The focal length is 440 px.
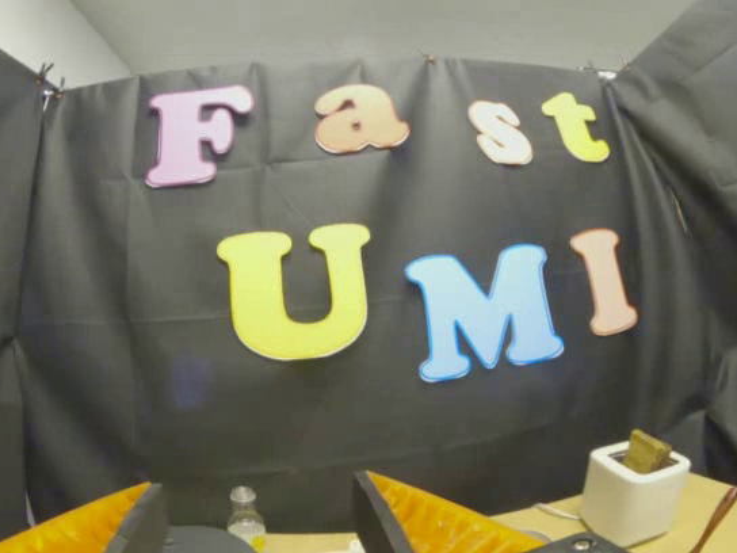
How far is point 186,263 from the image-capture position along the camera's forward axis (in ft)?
3.118

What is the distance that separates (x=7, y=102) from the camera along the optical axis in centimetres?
84.0

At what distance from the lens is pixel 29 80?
3.066ft

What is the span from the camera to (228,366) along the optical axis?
0.900 metres

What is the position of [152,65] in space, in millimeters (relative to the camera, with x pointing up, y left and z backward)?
(1945, 1625, -2754)

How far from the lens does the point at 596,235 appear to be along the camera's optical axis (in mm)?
1108

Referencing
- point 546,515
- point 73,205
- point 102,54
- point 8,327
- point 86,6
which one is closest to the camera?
point 546,515

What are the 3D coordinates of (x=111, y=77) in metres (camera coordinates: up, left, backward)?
(1.699, 1.803, -2.458)

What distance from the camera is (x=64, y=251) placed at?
0.899m

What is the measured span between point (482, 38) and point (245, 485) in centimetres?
325.1

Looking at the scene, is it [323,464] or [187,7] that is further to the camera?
[187,7]

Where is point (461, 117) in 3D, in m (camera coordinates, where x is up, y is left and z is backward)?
(0.522, -0.297, -1.189)

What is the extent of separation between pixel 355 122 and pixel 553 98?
0.721 metres

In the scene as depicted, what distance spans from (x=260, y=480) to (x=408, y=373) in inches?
16.82

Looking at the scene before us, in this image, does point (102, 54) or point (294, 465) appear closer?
point (294, 465)

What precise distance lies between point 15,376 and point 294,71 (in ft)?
4.233

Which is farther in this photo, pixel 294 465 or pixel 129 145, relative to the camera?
pixel 129 145

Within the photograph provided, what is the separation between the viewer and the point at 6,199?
2.739ft

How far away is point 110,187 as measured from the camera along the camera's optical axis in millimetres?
981

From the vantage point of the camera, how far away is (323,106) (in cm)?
114.8

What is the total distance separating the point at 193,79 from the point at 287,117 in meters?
0.373

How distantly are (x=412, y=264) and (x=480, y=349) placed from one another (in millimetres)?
276

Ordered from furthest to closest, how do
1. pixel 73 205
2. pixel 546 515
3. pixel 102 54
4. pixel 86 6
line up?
pixel 102 54 → pixel 86 6 → pixel 73 205 → pixel 546 515
